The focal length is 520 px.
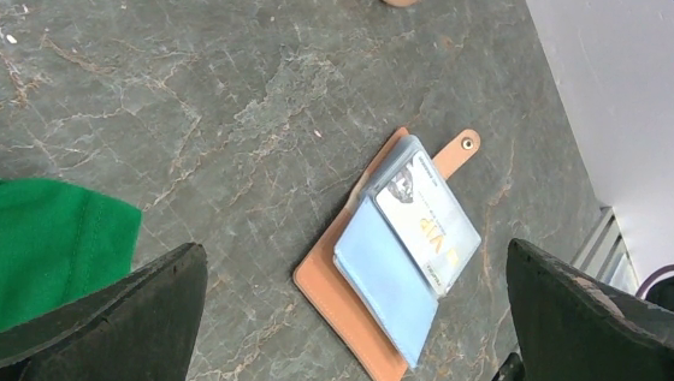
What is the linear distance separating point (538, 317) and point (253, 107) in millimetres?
211

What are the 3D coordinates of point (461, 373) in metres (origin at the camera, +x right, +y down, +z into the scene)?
(0.091, 0.133, 0.374)

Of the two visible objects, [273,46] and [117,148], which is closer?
[117,148]

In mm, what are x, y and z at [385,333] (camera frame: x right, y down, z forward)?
(29, 83, 302)

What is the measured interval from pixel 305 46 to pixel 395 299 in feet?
0.557

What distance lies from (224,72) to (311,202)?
0.287ft

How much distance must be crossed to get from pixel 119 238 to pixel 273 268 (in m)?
0.089

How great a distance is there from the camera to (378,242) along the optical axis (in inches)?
12.46

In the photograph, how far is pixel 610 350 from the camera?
0.085 metres

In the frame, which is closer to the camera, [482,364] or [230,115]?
[230,115]

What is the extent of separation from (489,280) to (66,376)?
0.391 metres

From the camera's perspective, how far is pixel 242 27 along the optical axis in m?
0.301

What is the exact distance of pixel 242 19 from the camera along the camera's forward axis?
0.302 m

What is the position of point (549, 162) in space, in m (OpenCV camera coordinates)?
(0.246, -0.032, 0.590)

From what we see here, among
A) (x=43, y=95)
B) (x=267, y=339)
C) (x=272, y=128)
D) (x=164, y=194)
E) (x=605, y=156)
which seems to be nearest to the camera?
(x=43, y=95)

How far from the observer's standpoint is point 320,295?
0.289 m

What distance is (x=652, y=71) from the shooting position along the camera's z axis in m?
0.626

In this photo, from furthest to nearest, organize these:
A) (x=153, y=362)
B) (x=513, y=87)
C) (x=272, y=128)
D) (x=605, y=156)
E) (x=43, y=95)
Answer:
(x=605, y=156), (x=513, y=87), (x=272, y=128), (x=43, y=95), (x=153, y=362)

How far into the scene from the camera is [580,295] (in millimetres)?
98

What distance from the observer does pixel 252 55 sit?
0.300 meters

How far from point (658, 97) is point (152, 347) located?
0.700 m

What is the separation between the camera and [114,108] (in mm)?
235

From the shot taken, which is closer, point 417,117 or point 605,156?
point 417,117
